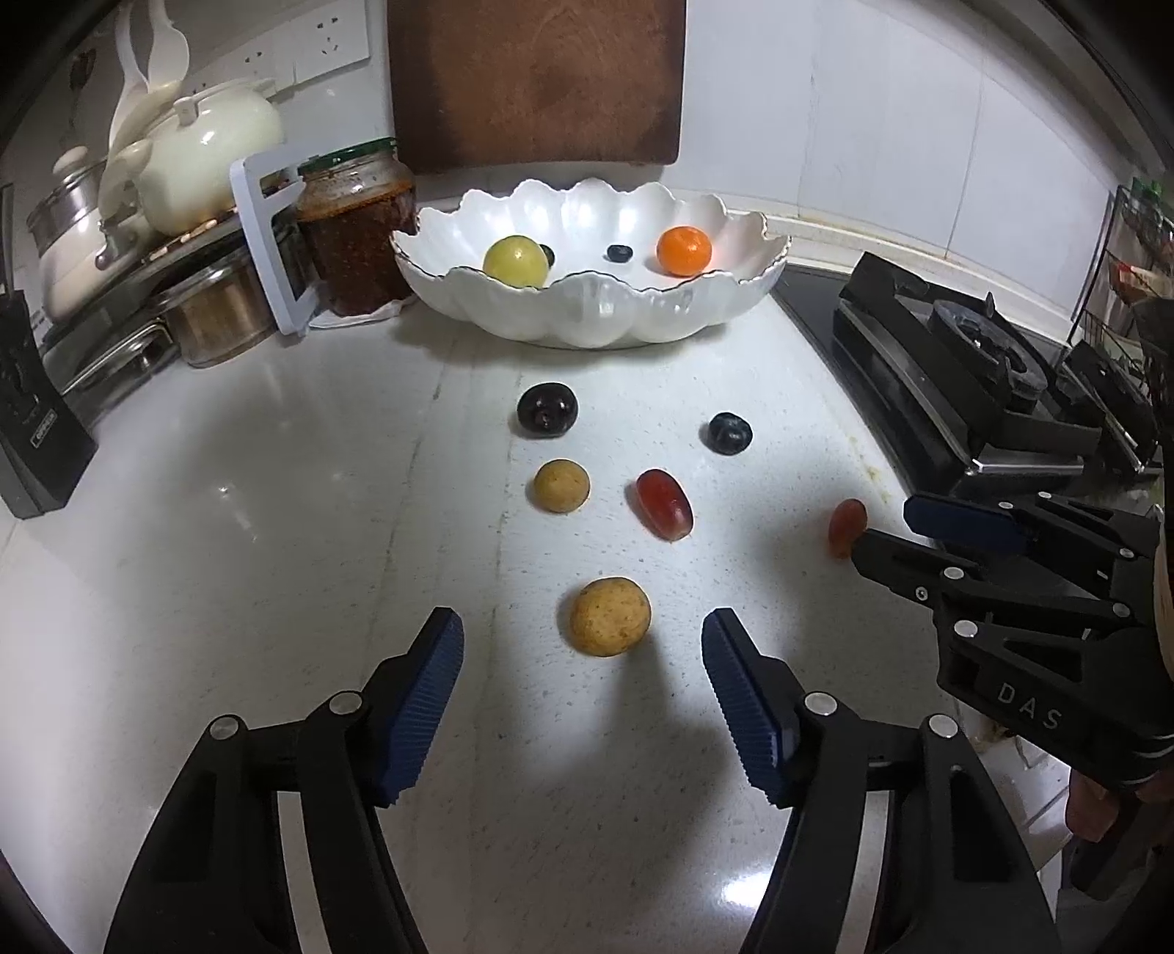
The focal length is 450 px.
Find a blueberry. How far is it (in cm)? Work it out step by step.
Location: (729, 434)
Edges: (709, 420), (745, 449)
Size in the image = √((745 − 709)² + (449 − 420)²) = 46 px
Physical size ≈ 2.2 cm
Depth = focal length × physical size / size in the image = 450 × 2.2 / 46 = 21.5 cm
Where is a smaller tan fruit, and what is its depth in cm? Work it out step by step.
Location: (561, 485)
Edges: (533, 477), (588, 496)
Size in the image = √((588 − 533)² + (496 − 477)²) = 58 px
Physical size ≈ 2.3 cm
Depth = focal length × physical size / size in the image = 450 × 2.3 / 58 = 17.8 cm
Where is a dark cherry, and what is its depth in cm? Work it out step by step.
Location: (547, 409)
Edges: (516, 410), (577, 410)
Size in the image = 577 − 516 = 61 px
Physical size ≈ 2.9 cm
Depth = focal length × physical size / size in the image = 450 × 2.9 / 61 = 21.4 cm
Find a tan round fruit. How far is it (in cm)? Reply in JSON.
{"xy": [610, 615], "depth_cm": 13.8}
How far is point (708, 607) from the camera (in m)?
0.161
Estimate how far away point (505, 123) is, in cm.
29.9
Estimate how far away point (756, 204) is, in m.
0.387
